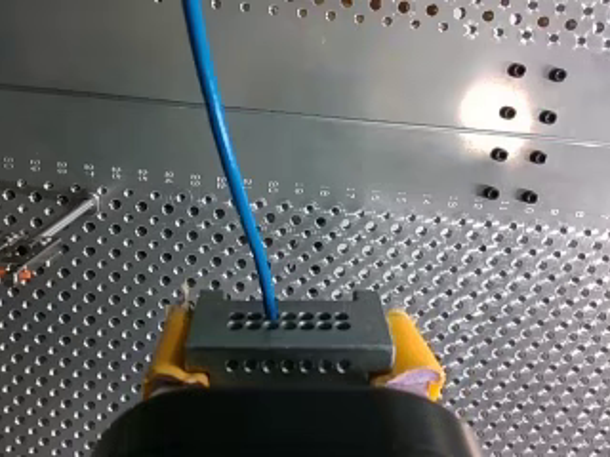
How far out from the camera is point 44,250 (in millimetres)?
321

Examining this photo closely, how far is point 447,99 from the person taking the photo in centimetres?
43.0

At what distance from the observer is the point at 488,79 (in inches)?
16.81

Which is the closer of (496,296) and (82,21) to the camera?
(82,21)

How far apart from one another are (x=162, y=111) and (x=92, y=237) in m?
0.114

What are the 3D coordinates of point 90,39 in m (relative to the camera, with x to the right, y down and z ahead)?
(-0.152, -0.134, 0.405)

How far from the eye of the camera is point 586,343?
491 mm

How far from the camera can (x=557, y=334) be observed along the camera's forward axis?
19.19 inches

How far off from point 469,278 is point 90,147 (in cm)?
31.4

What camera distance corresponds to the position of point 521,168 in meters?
0.447

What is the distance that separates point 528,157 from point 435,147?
71mm

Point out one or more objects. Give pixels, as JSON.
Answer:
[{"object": "thin blue cable", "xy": [227, 162]}]

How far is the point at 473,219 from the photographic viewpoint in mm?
456

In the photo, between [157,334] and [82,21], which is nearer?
[82,21]

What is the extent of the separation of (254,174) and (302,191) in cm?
3.9

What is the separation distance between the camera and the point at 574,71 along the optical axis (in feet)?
1.407

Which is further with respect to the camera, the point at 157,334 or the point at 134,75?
the point at 157,334

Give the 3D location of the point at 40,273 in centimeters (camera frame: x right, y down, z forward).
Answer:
(-21.3, 3.6, 45.5)
